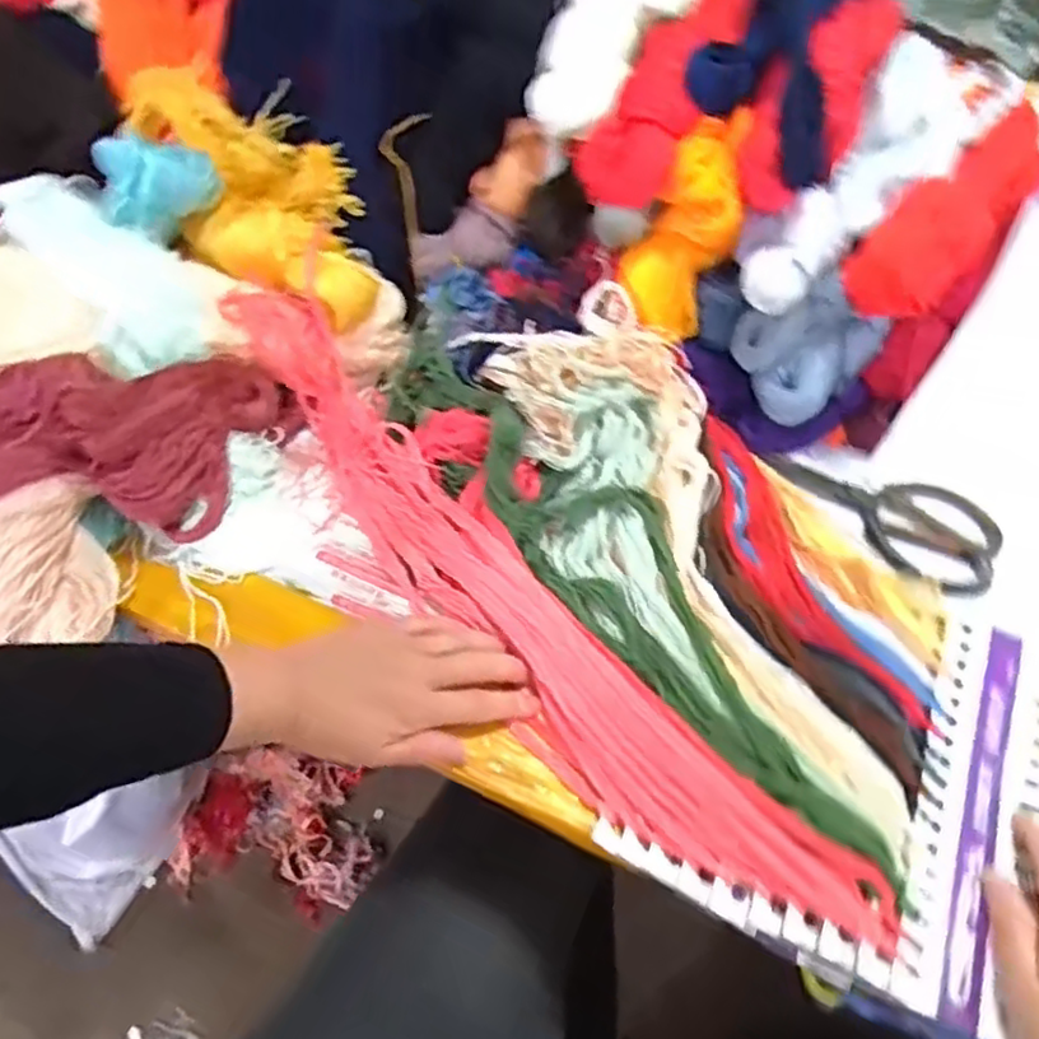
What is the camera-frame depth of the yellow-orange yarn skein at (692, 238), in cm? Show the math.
Edge pixels: (745, 106), (646, 328)
Actual size parallel to the image plane ≈ 18.2 cm
Apparent size = √((745 - 646)² + (328 - 106)²) = 243 px
Focal length ≈ 810 px
Distance = focal length × actual size / apparent size = 810 × 18.2 / 243 = 60.7 cm
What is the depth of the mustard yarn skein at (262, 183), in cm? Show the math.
Edge pixels: (137, 73), (362, 324)
Actual size parallel to the image plane ≈ 27.9 cm
Apparent size = √((362 - 137)² + (324 - 73)²) = 337 px
Distance = focal length × actual size / apparent size = 810 × 27.9 / 337 = 67.1 cm
